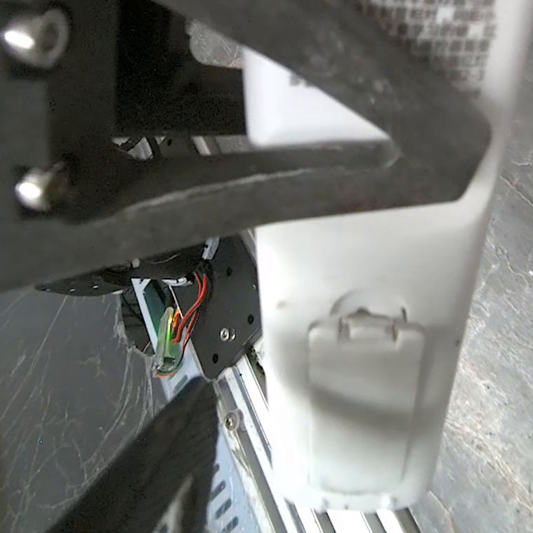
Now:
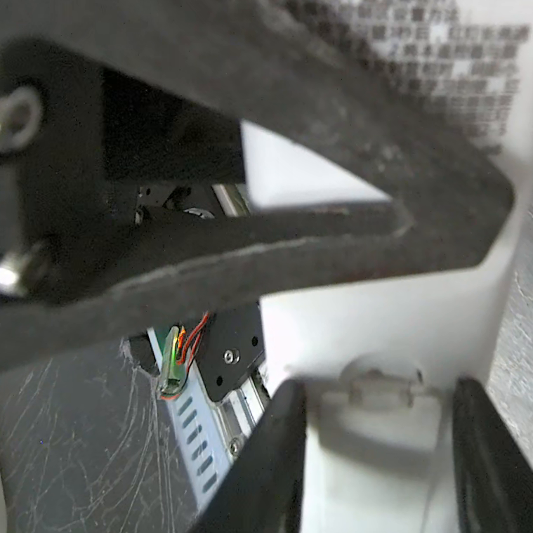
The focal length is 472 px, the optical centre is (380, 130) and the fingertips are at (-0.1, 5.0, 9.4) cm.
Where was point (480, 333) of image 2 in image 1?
[460, 273]
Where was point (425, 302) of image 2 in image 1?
[410, 241]
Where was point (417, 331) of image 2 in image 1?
[402, 269]
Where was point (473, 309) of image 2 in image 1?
[454, 248]
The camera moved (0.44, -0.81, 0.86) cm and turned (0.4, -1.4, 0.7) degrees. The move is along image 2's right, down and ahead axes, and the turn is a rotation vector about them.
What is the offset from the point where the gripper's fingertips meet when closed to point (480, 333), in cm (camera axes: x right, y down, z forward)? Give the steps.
Match in image 1: (460, 273)
Lens distortion: small
With the camera's turn undone = (460, 273) rotated by (-0.4, 1.4, -0.7) degrees = (474, 276)
Parallax in y = 276 − 333 = -57 px
Pixels from centre = 276 − 130 = 146 px
Depth = (focal length × move down − pixels from centre × move ahead) / parallax = (472 × (-0.81) − 146 × 0.86) / (-57) = (-382.32 − 125.56) / (-57) = -507.88 / (-57) = 8.9 cm
Right of the camera ≈ 1.9 cm
Down from the camera ≈ 3.6 cm
From the fingertips = (right, down, depth) − fingertips = (1.9, 3.6, 8.9) − (-0.1, 5.0, 9.4) = (2.0, -1.4, -0.5) cm
If I closed now, would that point be between the fingertips? maybe
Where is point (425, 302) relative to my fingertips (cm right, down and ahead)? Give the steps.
Match in image 1: (410, 241)
Lens distortion: small
With the camera's turn undone = (410, 241) rotated by (-0.4, 1.4, -0.7) degrees = (423, 244)
Parallax in y = 244 − 302 = -58 px
Pixels from centre = 244 − 130 = 114 px
Depth = (focal length × move down − pixels from centre × move ahead) / parallax = (472 × (-0.81) − 114 × 0.86) / (-58) = (-382.32 − 98.04) / (-58) = -480.36 / (-58) = 8.3 cm
Right of the camera ≈ 0.8 cm
Down from the camera ≈ 2.8 cm
From the fingertips = (right, down, depth) − fingertips = (0.8, 2.8, 8.3) − (-0.1, 5.0, 9.4) = (0.9, -2.2, -1.1) cm
If I closed now, would that point be between the fingertips? no
